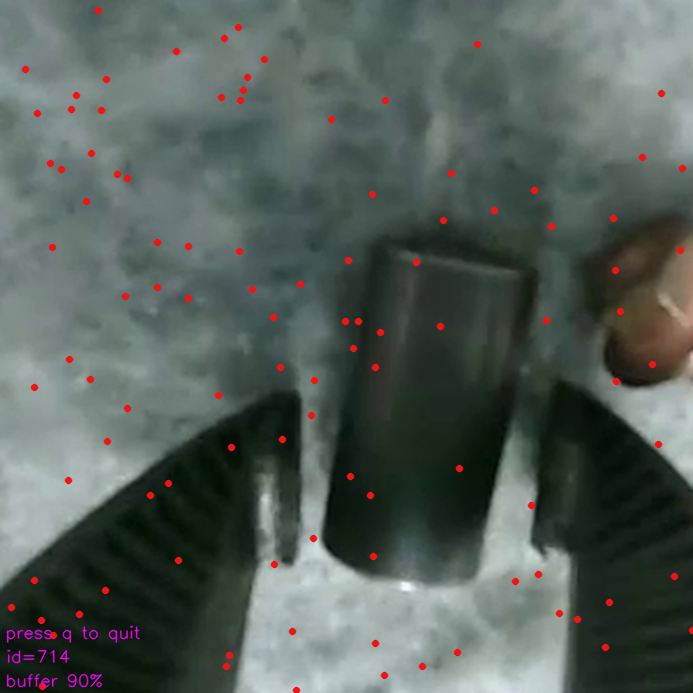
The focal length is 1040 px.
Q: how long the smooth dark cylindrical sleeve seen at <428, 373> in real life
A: 4.2 centimetres
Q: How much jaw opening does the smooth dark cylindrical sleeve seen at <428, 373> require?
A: 2.0 centimetres
